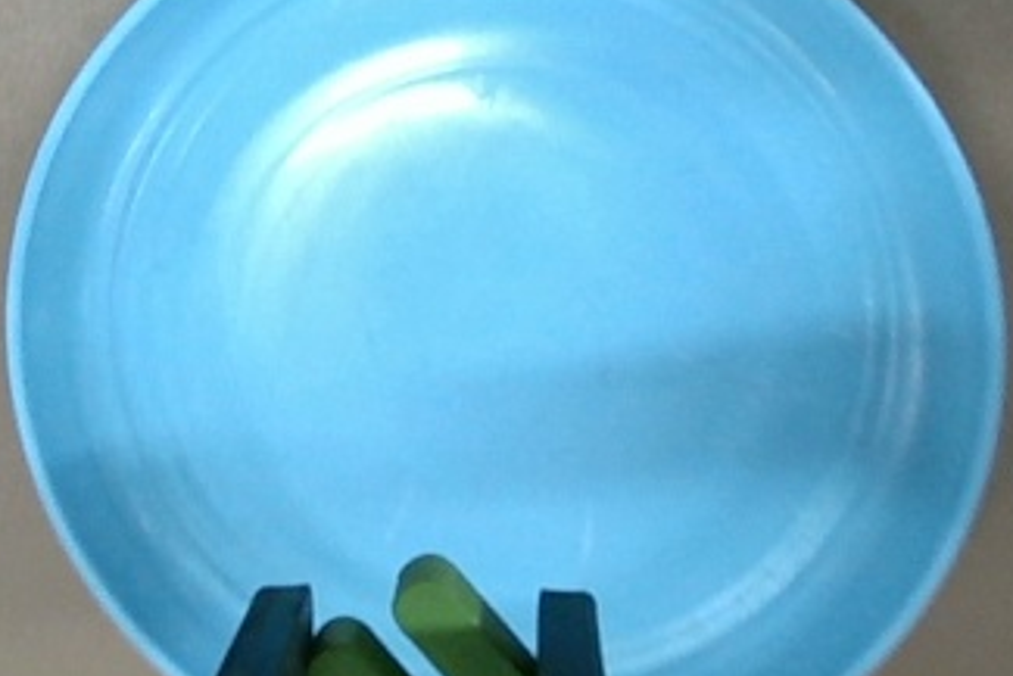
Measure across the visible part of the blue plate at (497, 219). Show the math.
Real size ≈ 19.5 cm
Edges: (18, 237), (1003, 349)
Apparent size = √((1003 - 18)² + (349 - 237)²) = 991 px
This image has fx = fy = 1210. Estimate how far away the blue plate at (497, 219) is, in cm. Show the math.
Depth = focal length · real size / apparent size = 1210 · 19.5 / 991 = 23.8 cm
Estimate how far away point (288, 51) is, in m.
0.25
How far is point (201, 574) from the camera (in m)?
0.27
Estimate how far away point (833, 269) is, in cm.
24.8
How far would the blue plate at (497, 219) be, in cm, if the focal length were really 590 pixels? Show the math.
Depth = focal length · real size / apparent size = 590 · 19.5 / 991 = 11.6 cm
